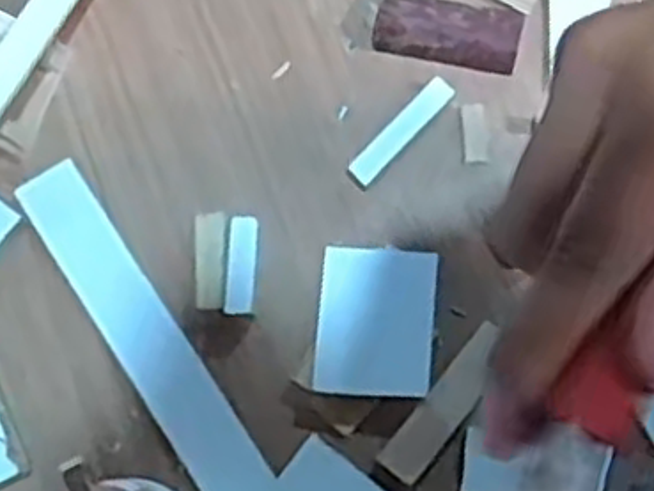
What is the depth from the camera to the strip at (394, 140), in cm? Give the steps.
Edge pixels: (449, 83), (353, 181)
Physical size across the line of sight ≈ 9.2 cm
Size in the image = sqrt((449 - 353)^2 + (181 - 83)^2) = 137 px
Focal length ≈ 1100 px
Distance = focal length * physical size / size in the image = 1100 * 9.2 / 137 = 73.9 cm
